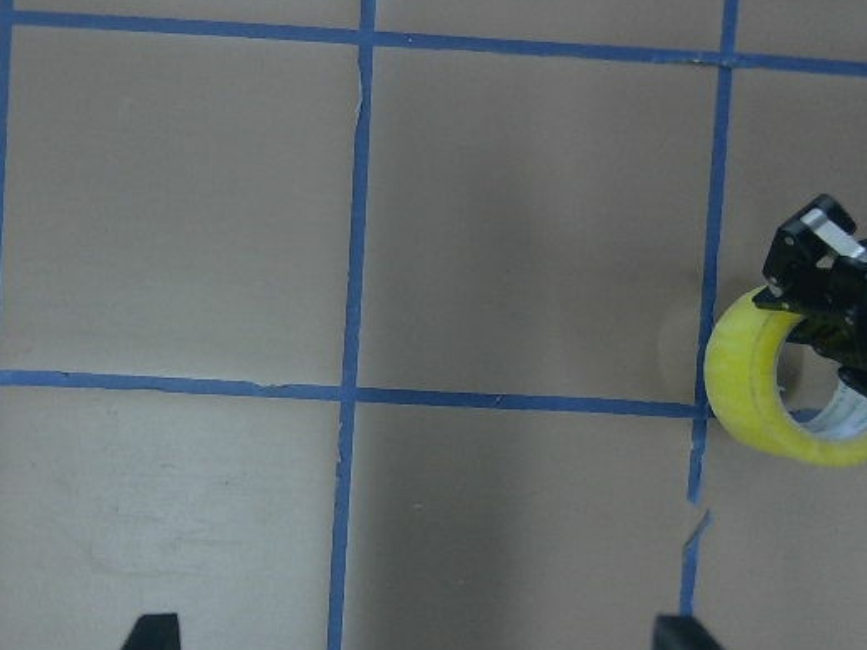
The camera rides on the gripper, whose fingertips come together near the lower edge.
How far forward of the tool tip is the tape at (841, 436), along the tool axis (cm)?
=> 29.1 centimetres
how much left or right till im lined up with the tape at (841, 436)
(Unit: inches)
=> Right: 10.9 inches
